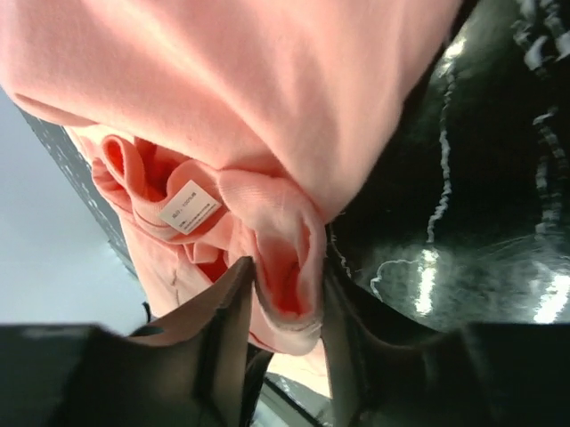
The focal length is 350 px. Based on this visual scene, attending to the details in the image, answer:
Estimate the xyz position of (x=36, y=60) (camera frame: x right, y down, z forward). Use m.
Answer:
(-0.094, -0.059, 0.129)

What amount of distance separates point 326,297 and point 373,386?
0.07 metres

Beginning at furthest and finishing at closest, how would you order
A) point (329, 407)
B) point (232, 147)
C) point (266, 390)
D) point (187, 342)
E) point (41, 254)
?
point (41, 254) > point (266, 390) > point (329, 407) > point (232, 147) > point (187, 342)

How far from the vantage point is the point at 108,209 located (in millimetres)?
514

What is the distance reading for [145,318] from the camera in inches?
36.92

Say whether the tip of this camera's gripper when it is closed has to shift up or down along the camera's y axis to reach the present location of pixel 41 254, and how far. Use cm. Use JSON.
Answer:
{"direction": "down", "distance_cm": 5.5}

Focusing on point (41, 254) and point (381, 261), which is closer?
point (381, 261)

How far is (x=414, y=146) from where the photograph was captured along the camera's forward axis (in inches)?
3.84

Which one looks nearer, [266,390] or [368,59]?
[368,59]

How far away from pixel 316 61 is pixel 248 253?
0.09 meters

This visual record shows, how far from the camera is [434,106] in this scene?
0.285 feet

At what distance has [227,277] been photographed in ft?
0.38

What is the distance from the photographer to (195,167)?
145 millimetres

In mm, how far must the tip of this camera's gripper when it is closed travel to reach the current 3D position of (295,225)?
32

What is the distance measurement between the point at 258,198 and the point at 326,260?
36 mm

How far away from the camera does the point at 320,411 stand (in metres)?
0.36

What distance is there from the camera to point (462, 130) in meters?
0.09

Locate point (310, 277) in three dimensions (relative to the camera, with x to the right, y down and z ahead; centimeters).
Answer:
(0.8, 2.3, 13.2)

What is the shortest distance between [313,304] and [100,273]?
79.2 centimetres

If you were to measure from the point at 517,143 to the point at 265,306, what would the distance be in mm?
103

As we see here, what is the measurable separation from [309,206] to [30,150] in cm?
67.2

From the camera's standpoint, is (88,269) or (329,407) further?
(88,269)

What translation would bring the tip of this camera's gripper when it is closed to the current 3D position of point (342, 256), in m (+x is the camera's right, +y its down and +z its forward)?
(0.026, -0.002, 0.007)

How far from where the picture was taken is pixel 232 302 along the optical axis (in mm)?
102

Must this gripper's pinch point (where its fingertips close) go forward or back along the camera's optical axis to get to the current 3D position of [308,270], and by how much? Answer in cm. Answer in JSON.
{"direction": "back", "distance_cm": 1.8}

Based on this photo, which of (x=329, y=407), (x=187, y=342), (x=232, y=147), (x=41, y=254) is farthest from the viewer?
(x=41, y=254)

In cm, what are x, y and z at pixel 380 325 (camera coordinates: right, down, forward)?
(2.0, 2.4, 7.7)
